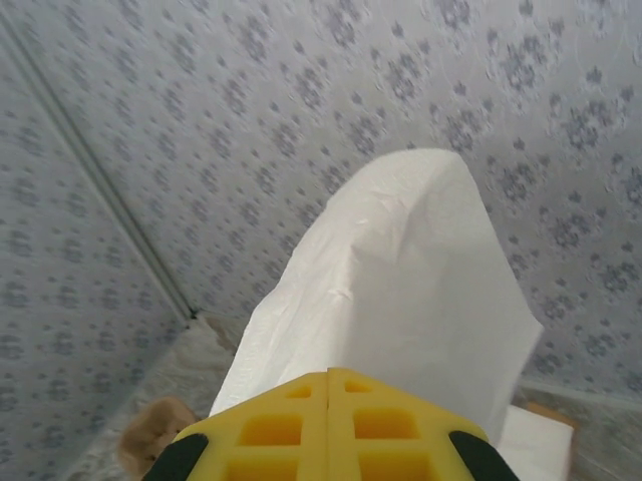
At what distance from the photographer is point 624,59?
0.336m

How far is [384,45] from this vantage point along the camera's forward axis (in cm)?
40.9

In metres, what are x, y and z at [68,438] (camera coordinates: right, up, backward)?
(-0.491, -0.383, -0.751)

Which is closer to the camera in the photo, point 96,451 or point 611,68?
point 611,68

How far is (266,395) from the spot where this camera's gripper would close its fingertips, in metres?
0.020

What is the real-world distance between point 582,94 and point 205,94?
45.2cm

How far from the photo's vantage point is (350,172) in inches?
20.81

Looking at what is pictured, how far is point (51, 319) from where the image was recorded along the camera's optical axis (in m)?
0.706

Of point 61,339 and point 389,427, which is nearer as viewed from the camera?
point 389,427

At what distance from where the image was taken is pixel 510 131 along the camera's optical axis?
1.350 ft

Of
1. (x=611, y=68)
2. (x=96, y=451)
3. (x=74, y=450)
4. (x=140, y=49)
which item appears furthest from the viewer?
(x=74, y=450)

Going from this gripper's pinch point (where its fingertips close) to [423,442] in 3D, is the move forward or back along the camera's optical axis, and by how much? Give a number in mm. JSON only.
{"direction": "back", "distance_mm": 33}

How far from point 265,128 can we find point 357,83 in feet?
0.505

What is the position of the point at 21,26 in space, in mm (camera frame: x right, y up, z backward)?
(-468, 334, -606)

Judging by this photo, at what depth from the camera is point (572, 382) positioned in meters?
0.605

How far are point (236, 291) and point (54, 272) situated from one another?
337mm

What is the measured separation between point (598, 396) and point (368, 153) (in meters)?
0.505

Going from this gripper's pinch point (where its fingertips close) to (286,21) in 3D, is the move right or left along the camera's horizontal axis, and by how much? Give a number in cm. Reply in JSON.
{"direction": "left", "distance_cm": 4.1}

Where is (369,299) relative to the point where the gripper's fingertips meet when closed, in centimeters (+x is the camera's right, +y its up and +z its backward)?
(1.4, 1.7, -2.9)

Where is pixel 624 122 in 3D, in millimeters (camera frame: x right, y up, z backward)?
(284, 111, -364)

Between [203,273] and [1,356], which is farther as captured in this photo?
[203,273]

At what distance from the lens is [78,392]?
0.762 metres

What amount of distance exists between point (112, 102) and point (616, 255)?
74.5 cm

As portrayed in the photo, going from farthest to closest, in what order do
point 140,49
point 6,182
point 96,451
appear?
point 96,451, point 6,182, point 140,49

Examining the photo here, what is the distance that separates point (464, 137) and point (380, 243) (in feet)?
1.152

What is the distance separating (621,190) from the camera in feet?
1.319

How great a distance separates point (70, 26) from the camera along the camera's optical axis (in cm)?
56.7
